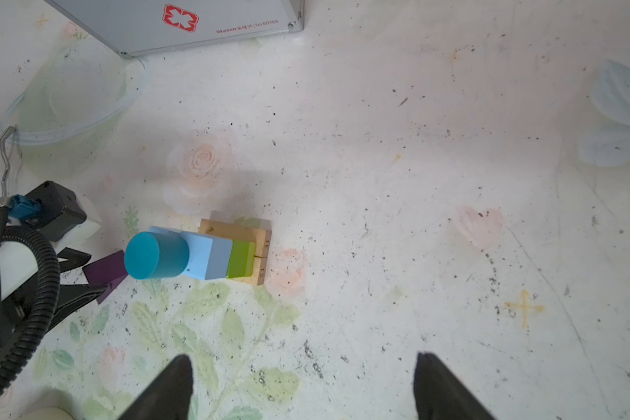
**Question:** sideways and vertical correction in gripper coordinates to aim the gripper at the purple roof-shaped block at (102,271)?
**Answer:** left: 8.6 inches, down: 5.4 inches

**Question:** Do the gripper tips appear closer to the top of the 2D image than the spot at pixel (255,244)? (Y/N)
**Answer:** N

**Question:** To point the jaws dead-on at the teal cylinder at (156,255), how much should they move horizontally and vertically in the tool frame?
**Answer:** left: 3.8 inches, down: 1.5 inches

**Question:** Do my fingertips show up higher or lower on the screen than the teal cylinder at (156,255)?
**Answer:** lower

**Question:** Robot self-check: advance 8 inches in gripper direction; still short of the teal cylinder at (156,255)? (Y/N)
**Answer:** N

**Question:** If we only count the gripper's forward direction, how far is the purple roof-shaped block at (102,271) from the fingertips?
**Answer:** 8.3 inches

